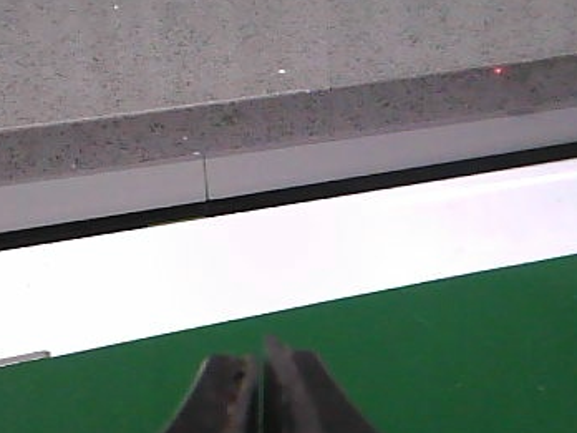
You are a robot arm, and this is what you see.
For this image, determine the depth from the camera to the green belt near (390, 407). About 36.5 cm.
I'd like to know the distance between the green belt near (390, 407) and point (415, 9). The distance is about 39.4 cm.
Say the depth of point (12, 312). Approximately 52.5 cm.
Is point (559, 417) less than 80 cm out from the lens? yes
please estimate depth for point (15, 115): Maybe 54.0 cm.
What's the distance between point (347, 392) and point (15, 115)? Close to 30.6 cm.
